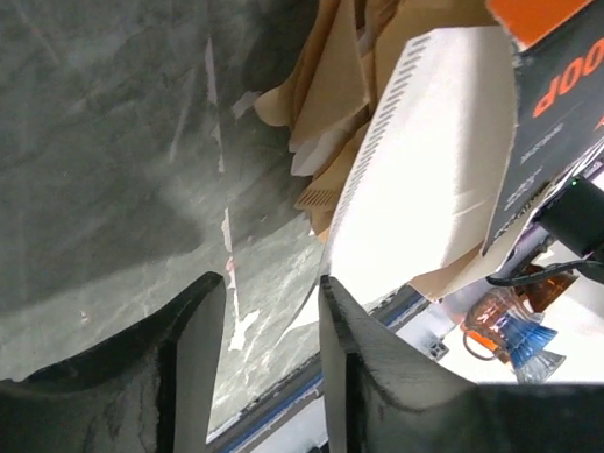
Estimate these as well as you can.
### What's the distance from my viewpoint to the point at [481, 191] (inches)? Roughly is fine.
5 in

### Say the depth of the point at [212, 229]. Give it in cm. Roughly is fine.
15 cm

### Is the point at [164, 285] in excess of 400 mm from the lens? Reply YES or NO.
NO

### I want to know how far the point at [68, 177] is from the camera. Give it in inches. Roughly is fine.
4 in

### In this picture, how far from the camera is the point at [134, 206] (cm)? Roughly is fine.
12 cm

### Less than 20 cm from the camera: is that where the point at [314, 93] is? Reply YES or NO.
YES

